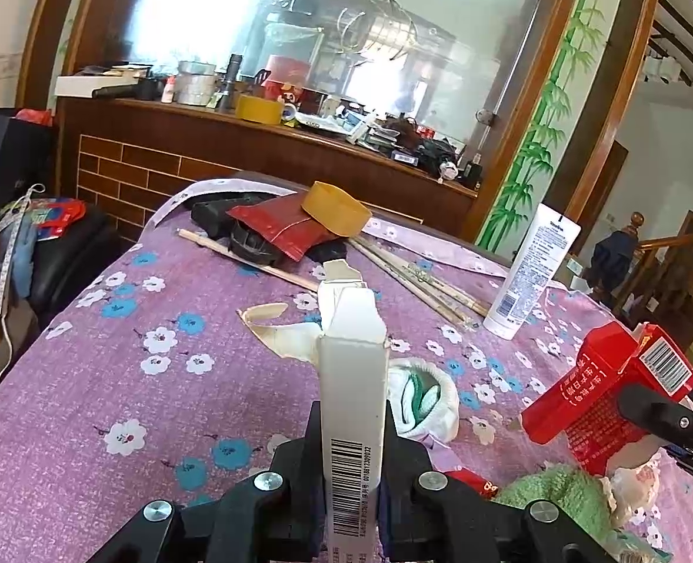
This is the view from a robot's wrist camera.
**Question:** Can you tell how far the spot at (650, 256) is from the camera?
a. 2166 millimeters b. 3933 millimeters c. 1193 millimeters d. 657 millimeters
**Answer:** a

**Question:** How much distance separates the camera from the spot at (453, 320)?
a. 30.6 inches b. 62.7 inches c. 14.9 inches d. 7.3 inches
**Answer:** c

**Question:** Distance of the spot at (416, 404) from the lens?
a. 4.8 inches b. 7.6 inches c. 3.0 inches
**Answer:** b

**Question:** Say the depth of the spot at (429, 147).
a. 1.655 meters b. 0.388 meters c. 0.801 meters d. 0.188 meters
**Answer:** c

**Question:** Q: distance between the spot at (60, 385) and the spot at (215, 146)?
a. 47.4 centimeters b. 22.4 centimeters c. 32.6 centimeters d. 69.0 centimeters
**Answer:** d

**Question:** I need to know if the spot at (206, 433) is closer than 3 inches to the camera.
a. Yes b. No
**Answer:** b

